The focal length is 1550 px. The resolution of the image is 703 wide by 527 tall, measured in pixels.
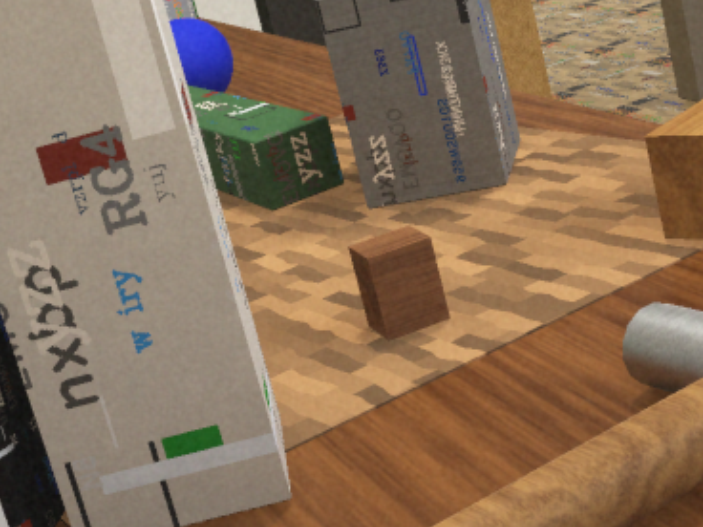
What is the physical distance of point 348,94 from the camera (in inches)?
29.43

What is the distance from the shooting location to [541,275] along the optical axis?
62.5 centimetres

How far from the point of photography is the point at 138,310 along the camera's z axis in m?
0.467

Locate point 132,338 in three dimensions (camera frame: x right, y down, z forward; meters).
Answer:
(-0.067, 0.023, 0.469)

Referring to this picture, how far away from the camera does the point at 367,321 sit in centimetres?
61.7

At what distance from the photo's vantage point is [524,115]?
867 mm

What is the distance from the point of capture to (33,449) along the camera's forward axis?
1.616 feet

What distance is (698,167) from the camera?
1.996ft

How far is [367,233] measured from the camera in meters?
0.731

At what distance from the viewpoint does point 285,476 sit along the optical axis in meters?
0.488
